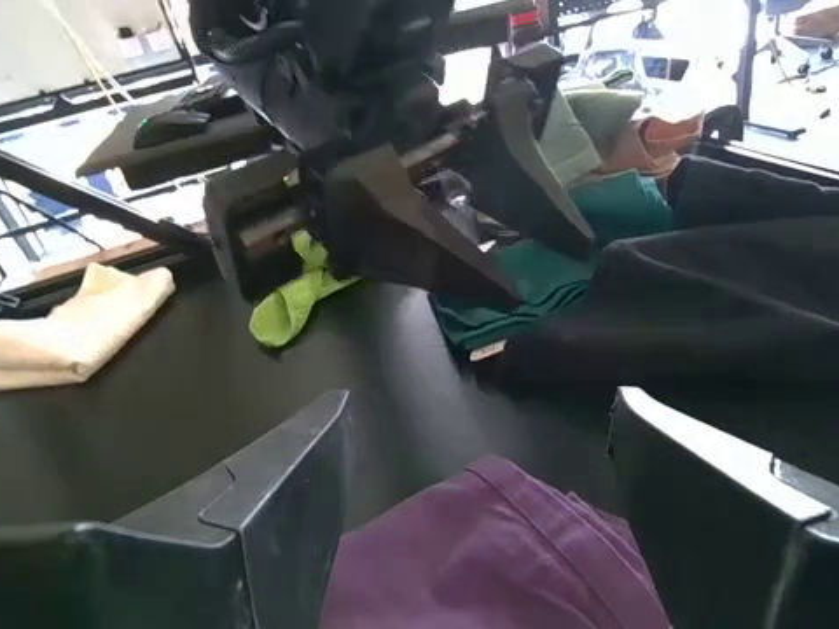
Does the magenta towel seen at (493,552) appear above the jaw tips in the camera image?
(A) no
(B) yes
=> (A)
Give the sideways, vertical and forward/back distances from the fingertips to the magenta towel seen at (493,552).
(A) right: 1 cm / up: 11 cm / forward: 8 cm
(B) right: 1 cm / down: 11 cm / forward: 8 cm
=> (B)
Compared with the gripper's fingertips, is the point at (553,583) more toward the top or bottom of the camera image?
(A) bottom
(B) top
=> (A)
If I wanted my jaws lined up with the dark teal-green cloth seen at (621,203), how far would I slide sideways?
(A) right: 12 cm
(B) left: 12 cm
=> (A)
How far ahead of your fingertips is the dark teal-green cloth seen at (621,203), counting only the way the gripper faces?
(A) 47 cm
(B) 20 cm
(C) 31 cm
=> (C)
